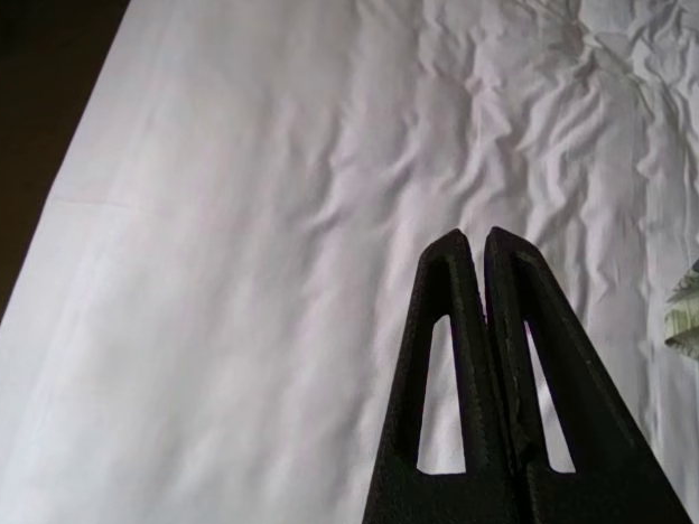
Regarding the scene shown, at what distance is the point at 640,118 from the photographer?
756 millimetres

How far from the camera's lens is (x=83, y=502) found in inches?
20.91

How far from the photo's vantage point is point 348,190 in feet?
2.22

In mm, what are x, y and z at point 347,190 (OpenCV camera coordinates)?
(-1, -66, 675)

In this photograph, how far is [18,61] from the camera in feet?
4.68

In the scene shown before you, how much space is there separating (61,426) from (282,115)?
13.39 inches

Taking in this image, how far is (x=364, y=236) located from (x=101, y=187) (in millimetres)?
234

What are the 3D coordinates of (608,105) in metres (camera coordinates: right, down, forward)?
(0.280, -0.169, 0.759)

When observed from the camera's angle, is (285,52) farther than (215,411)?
Yes

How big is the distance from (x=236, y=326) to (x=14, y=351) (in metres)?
0.17

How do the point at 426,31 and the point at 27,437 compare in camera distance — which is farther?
the point at 426,31

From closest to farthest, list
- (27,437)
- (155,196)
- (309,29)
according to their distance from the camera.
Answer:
(27,437) < (155,196) < (309,29)

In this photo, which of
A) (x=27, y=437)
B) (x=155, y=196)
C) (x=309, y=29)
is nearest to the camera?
(x=27, y=437)

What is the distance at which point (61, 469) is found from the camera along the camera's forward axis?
0.54 metres

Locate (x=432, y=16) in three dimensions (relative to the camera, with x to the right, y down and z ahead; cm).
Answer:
(9.2, -26.8, 78.5)

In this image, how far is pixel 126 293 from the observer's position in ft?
1.99

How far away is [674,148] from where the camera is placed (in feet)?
2.44

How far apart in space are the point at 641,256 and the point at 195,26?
0.50 m

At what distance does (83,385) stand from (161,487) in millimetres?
101

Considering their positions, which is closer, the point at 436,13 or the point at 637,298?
the point at 637,298

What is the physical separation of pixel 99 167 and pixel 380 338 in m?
0.29

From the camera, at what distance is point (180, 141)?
2.223ft

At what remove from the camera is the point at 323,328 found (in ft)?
2.01
